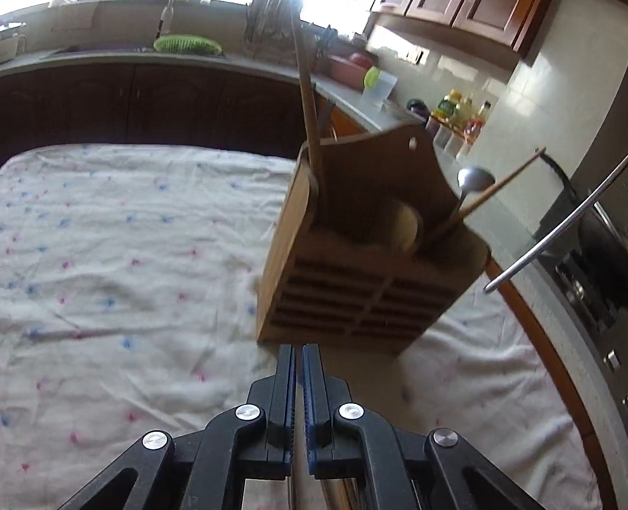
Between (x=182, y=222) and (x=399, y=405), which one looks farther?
(x=182, y=222)

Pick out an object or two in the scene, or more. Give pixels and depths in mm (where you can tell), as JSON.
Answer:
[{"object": "spoon", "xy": [470, 181], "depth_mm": 230}, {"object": "chopstick", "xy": [504, 181], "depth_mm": 206}, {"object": "wooden caddy", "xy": [362, 294], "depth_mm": 201}, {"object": "spatula", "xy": [307, 87]}, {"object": "cloth-covered bench", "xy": [98, 259], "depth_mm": 221}]

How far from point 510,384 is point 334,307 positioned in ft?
0.922

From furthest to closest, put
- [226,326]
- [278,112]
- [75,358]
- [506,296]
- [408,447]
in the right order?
[278,112] → [506,296] → [226,326] → [75,358] → [408,447]

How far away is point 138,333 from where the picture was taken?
0.629 feet

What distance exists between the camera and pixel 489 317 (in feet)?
1.261

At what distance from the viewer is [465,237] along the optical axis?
216 mm

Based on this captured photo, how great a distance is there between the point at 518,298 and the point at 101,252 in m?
0.595

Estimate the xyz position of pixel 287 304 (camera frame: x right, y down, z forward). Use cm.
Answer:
(-1.8, 3.3, 20.0)

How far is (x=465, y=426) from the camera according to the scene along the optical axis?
0.762 ft

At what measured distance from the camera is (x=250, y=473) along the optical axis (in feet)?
0.191

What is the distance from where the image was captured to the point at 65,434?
11.4 cm

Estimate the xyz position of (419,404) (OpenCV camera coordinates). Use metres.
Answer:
(0.098, 0.133, 0.237)

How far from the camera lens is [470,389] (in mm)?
270

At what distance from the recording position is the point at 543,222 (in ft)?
2.124

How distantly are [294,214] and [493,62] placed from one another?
127.5 cm

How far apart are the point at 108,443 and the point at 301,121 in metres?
1.256

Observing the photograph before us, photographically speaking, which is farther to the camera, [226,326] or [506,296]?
[506,296]
